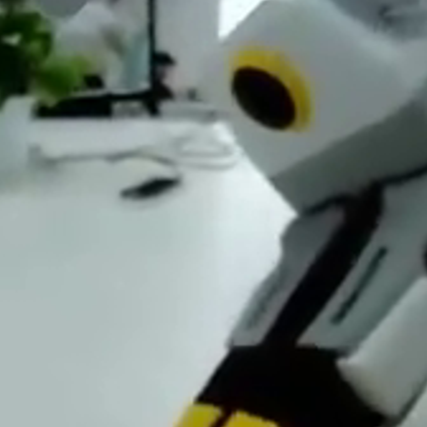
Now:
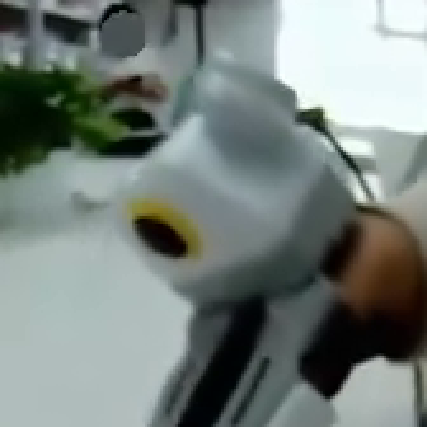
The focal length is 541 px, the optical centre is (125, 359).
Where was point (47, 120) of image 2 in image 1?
[3, 62]
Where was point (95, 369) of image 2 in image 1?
[110, 349]
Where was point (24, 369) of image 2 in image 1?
[12, 353]
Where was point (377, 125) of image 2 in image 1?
hidden
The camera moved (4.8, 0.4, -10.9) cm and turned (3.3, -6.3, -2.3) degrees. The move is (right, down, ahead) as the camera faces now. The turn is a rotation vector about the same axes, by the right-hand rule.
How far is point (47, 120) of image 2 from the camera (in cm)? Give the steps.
Match in image 1: (3, 62)
Lens distortion: too large to triangulate
Estimated depth ≈ 79.5 cm
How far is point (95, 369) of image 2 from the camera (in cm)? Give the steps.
Match in image 1: (110, 349)
Lens distortion: small
With the camera's turn undone = (110, 349) rotated by (-3.3, 6.3, 2.3) degrees = (169, 381)
Shift in x = 169 − 95 = 74 px
Pixels from centre = 169 − 125 = 44 px
Depth = (focal length × move right − pixels from centre × move ahead) / shift = (541 × 4.8 − 44 × (-10.9)) / 74 = (2596.8 − (-479.6)) / 74 = 3076.4 / 74 = 41.6 cm
